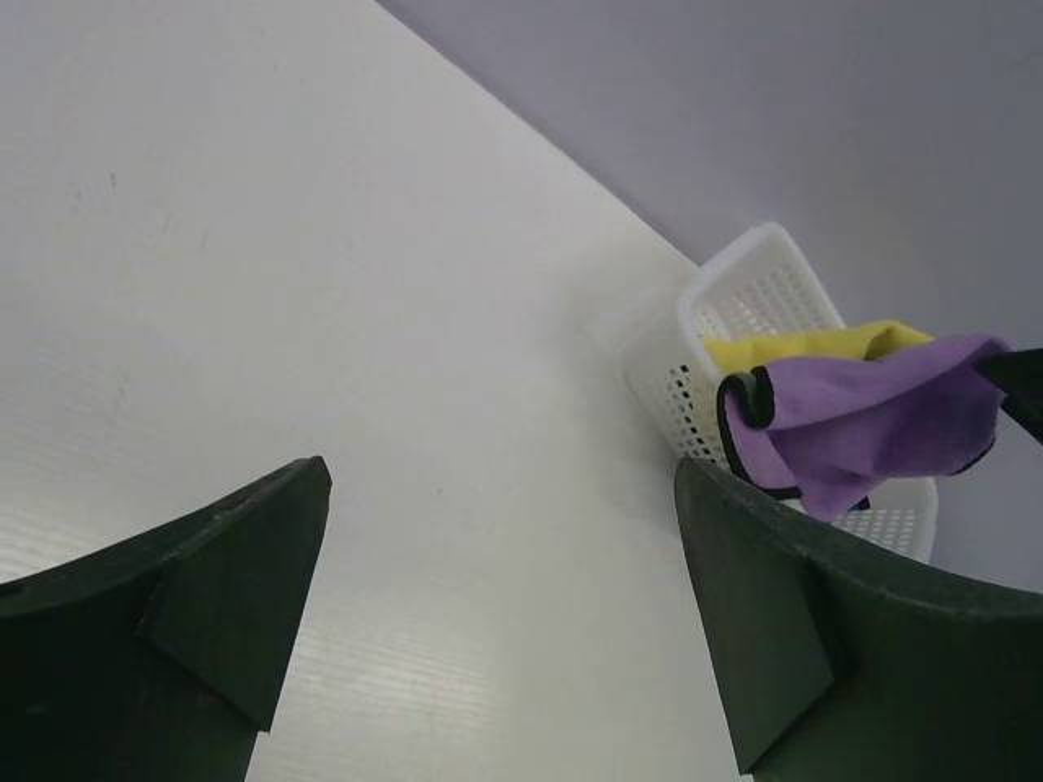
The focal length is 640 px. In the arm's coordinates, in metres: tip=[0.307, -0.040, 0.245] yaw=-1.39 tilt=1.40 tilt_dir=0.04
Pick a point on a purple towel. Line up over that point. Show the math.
Purple towel: pixel (817, 427)
Going straight down, the gripper lands at: (230, 602)
Offset right in the image ~ 0.374 m
Offset up in the image ~ 0.148 m
Image right, in the arm's axes = (cos(yaw), sin(yaw)) = (cos(-1.39), sin(-1.39)) = (0.180, -0.984)
Image up, in the arm's axes = (-sin(yaw), cos(yaw)) = (0.984, 0.180)
Move = offset right * image right + offset up * image up = 0.374 * (0.180, -0.984) + 0.148 * (0.984, 0.180) = (0.213, -0.341) m
Target = tip + move = (0.307, -0.040) + (0.213, -0.341) = (0.520, -0.381) m
Distance to move = sqrt(0.213**2 + (-0.341)**2) = 0.402 m
Lined up before the move (within 0.02 m)? 0.402 >= 0.02, so no
